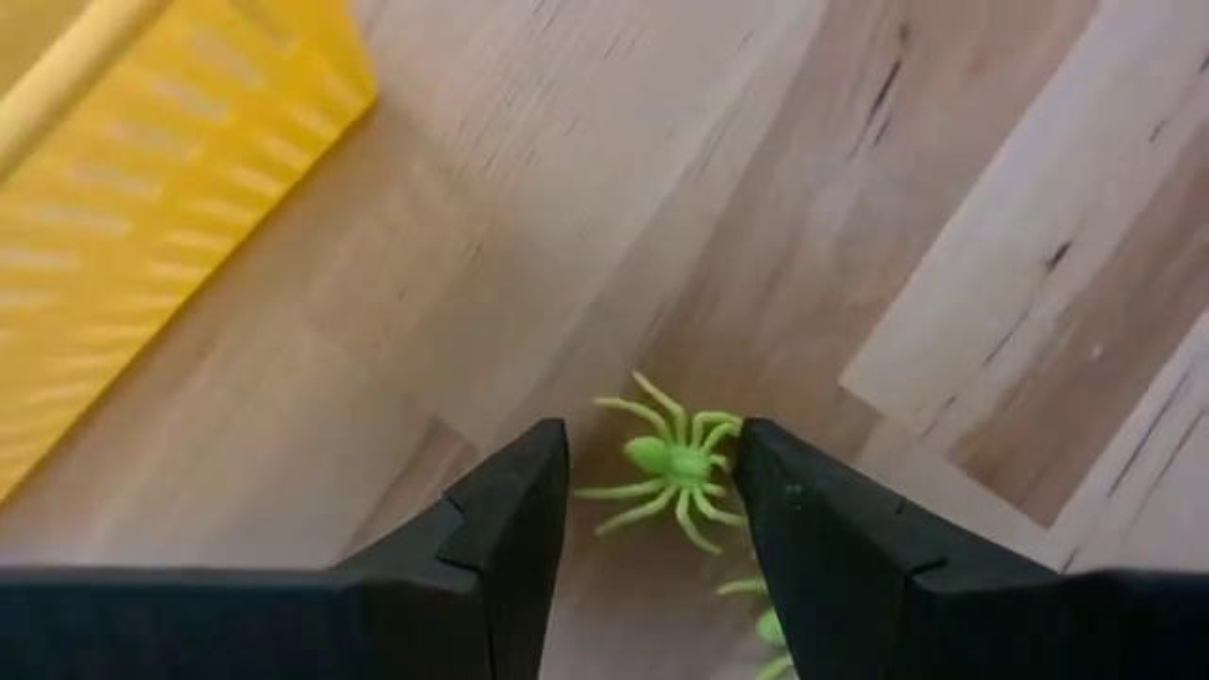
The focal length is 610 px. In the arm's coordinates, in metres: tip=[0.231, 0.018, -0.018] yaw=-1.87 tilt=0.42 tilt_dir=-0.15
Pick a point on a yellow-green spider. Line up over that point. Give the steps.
Yellow-green spider: pixel (660, 463)
Going straight down, the gripper lands at: (665, 452)
Offset right in the image ~ -0.002 m
Offset up in the image ~ -0.002 m
Image right, in the arm's axes = (cos(yaw), sin(yaw)) = (cos(-1.87), sin(-1.87)) = (-0.295, -0.956)
Image up, in the arm's axes = (-sin(yaw), cos(yaw)) = (0.956, -0.295)
Move = offset right * image right + offset up * image up = -0.002 * (-0.295, -0.956) + (-0.002) * (0.956, -0.295) = (-0.001, 0.003) m
Target = tip + move = (0.231, 0.018) + (-0.001, 0.003) = (0.230, 0.021) m
Length of the move = sqrt((-0.001)**2 + 0.003**2) = 0.003 m
Lined up before the move (within 0.02 m)? 0.003 < 0.02, so yes
